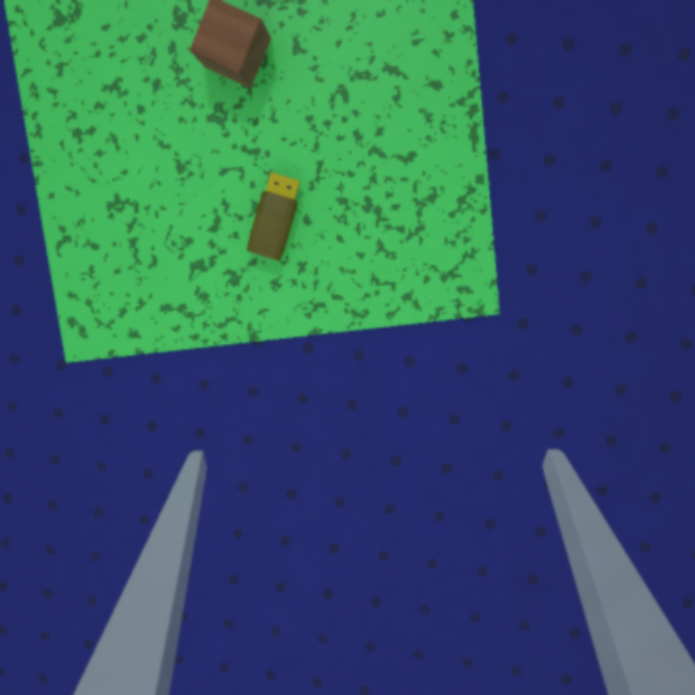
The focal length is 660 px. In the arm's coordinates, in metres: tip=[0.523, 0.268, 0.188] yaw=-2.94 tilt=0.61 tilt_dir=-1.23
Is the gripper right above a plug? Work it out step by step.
Plug: at (275, 217)
Where the gripper would land if lowered straight down: (386, 368)
Offset right in the picture ~ -0.051 m
Offset up in the picture ~ 0.072 m
Picture right, in the arm's axes = (cos(yaw), sin(yaw)) = (cos(-2.94), sin(-2.94)) = (-0.980, -0.200)
Picture up, in the arm's axes = (-sin(yaw), cos(yaw)) = (0.200, -0.980)
Move = offset right * picture right + offset up * picture up = -0.051 * (-0.980, -0.200) + 0.072 * (0.200, -0.980) = (0.064, -0.060) m
Target = tip + move = (0.523, 0.268) + (0.064, -0.060) = (0.587, 0.208) m
Length of the move = sqrt(0.064**2 + (-0.060)**2) = 0.088 m
Lined up (within 0.02 m)? 0.088 >= 0.02, so no
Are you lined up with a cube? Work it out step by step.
Cube: at (231, 42)
Where the gripper would land if lowered straight down: (386, 368)
Offset right in the picture ~ -0.066 m
Offset up in the picture ~ 0.143 m
Picture right, in the arm's axes = (cos(yaw), sin(yaw)) = (cos(-2.94), sin(-2.94)) = (-0.980, -0.200)
Picture up, in the arm's axes = (-sin(yaw), cos(yaw)) = (0.200, -0.980)
Move = offset right * picture right + offset up * picture up = -0.066 * (-0.980, -0.200) + 0.143 * (0.200, -0.980) = (0.093, -0.127) m
Target = tip + move = (0.523, 0.268) + (0.093, -0.127) = (0.616, 0.141) m
Length of the move = sqrt(0.093**2 + (-0.127)**2) = 0.157 m
Lined up (within 0.02 m)? 0.157 >= 0.02, so no
